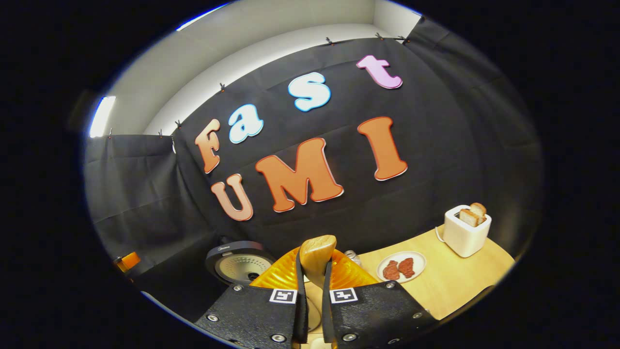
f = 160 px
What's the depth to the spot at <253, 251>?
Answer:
around 13.5 inches
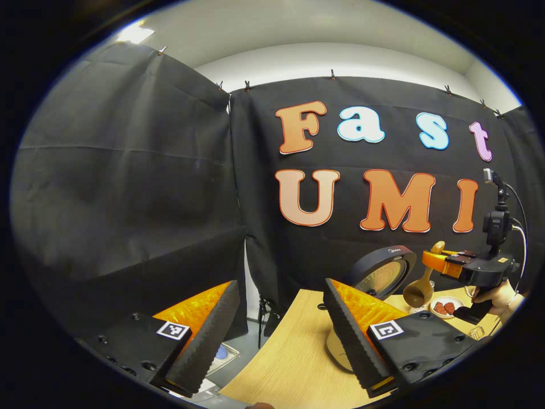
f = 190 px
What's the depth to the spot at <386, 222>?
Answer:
around 28.4 inches
